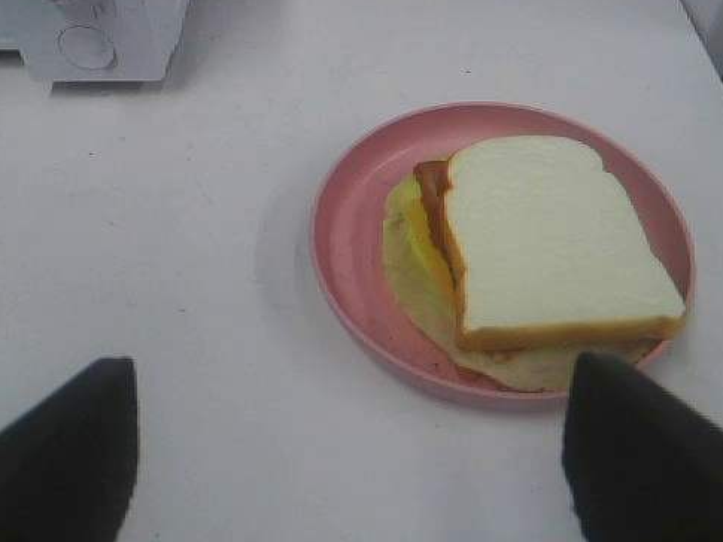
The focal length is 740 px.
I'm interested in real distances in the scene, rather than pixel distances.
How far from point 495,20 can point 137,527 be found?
444 mm

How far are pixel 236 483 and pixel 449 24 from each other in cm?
38.7

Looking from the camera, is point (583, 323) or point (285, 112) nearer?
point (583, 323)

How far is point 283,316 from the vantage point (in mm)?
419

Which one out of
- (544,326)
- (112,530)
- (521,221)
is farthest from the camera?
(521,221)

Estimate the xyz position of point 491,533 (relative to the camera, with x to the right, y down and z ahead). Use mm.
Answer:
(59, 118, 350)

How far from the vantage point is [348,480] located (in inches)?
14.35

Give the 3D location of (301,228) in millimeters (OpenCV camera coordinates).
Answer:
(-37, -26, 456)

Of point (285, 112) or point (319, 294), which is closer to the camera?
point (319, 294)

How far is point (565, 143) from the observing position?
42.8 centimetres

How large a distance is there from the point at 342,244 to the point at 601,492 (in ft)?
1.09

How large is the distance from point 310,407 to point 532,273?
0.13 metres

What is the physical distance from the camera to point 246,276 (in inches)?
17.12

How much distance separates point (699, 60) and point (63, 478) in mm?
574

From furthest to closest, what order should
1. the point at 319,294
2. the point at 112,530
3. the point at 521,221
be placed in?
the point at 319,294 > the point at 521,221 > the point at 112,530

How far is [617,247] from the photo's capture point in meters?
0.38

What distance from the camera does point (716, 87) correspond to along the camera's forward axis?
1.763 ft

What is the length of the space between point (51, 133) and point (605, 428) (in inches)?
18.94

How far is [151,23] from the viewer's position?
472mm

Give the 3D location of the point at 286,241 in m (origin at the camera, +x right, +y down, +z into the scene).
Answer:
(-0.045, -0.018, 0.449)

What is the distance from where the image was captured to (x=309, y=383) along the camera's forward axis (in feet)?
1.29

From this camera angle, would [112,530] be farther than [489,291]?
No

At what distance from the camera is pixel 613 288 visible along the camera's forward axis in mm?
367
